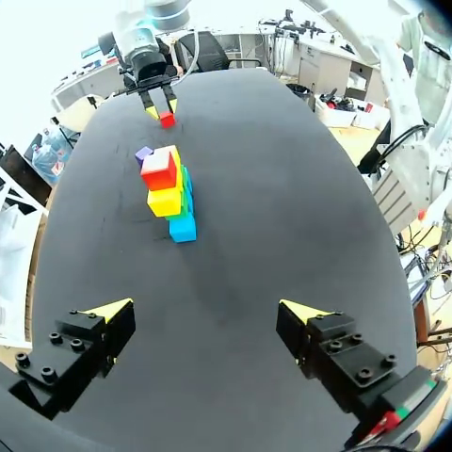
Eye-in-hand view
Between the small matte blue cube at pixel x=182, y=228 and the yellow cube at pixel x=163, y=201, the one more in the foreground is the yellow cube.
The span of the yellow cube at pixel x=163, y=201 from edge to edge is 3.6cm.
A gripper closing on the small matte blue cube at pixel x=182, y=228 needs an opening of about 3.3cm.
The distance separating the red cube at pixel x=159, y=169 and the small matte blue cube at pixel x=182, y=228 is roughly 9.1cm.
